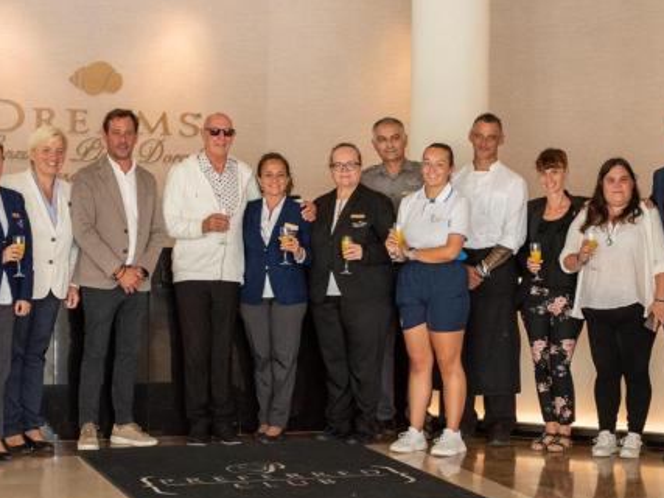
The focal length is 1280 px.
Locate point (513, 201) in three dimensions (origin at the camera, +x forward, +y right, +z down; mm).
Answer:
(7171, 1015, -265)

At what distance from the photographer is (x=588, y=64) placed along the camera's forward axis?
9.64 m

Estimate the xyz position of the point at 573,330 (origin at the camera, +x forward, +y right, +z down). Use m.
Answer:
(7.14, 1.34, 0.45)

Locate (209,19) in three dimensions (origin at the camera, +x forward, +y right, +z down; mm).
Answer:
(10361, -998, -1865)

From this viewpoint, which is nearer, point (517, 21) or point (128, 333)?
point (128, 333)

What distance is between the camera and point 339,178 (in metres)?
7.18

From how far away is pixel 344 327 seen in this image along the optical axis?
7.30 meters

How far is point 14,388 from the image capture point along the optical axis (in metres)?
6.71

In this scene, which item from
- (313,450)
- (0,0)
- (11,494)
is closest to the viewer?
(11,494)

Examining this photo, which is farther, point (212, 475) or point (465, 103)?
point (465, 103)

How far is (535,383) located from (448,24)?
2470 mm

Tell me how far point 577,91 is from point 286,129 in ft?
7.61

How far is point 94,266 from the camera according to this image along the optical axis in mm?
6930

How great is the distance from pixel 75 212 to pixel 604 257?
290 cm

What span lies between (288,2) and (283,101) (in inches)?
31.8

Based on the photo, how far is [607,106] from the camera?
9.58 m

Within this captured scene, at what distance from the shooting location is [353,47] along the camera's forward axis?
10277 mm

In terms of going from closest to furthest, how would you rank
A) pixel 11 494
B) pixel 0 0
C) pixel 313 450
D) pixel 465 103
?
pixel 11 494 → pixel 313 450 → pixel 465 103 → pixel 0 0

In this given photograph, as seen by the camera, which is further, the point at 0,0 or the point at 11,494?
the point at 0,0

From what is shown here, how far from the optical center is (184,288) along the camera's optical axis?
7.21 m

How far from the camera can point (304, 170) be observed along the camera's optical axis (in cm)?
1025

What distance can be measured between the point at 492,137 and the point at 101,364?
2.54 meters

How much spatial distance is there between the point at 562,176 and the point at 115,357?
2.68 m
